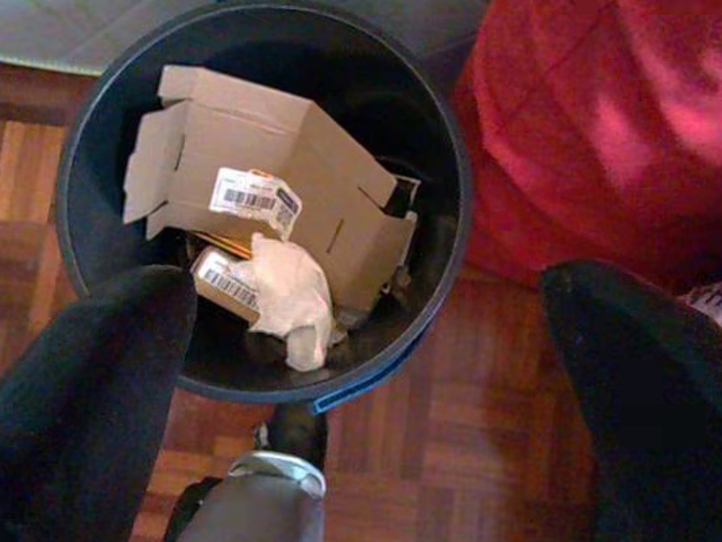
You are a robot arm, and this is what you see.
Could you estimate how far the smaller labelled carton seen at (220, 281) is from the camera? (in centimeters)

45.1 centimeters

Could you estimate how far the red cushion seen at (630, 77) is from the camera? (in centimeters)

26.3 centimeters

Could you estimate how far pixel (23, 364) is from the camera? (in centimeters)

6.4 centimeters

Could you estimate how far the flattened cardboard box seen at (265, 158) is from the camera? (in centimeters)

48.8 centimeters

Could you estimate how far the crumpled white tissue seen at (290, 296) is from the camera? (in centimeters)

45.3 centimeters

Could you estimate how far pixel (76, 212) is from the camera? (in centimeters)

38.2 centimeters

